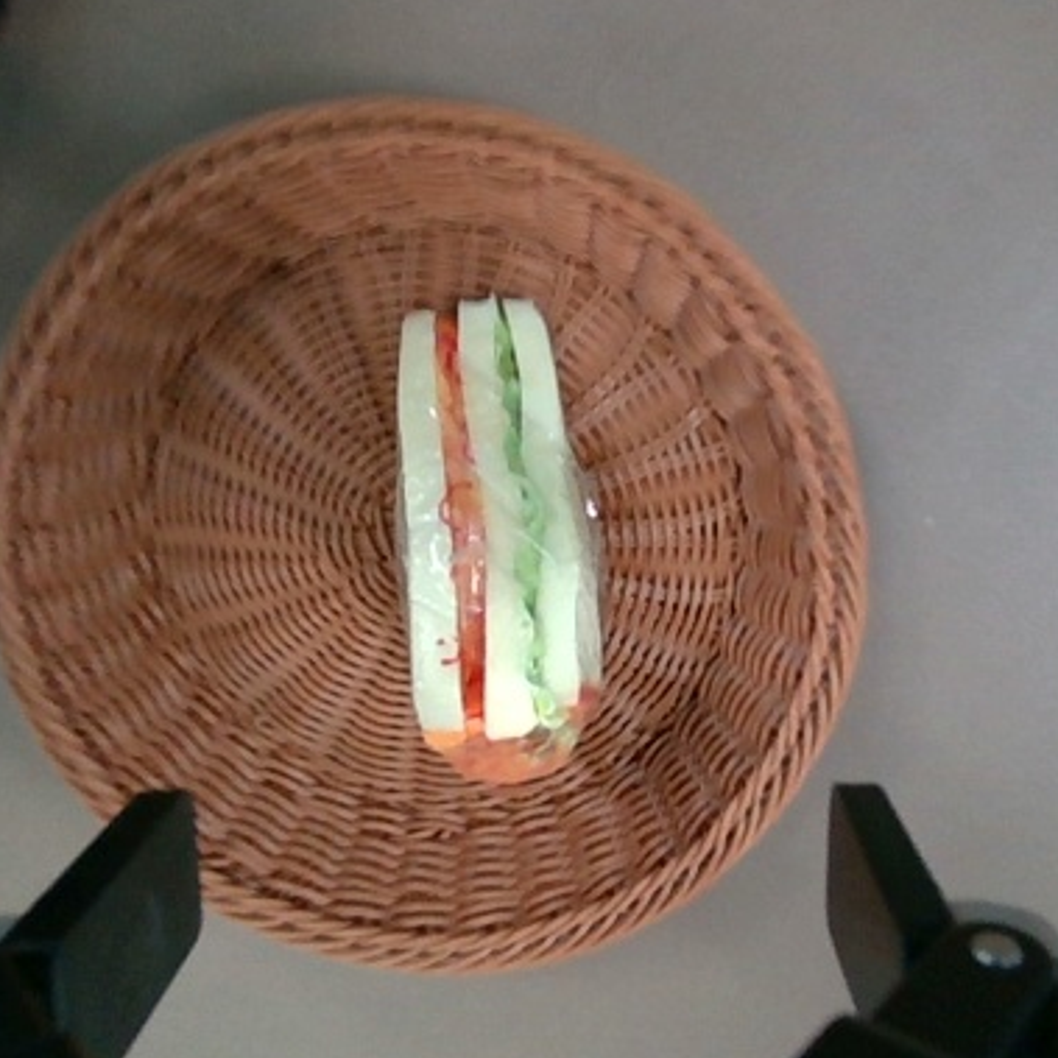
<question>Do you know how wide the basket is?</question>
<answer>approx. 289 mm</answer>
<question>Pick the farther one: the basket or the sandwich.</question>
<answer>the basket</answer>
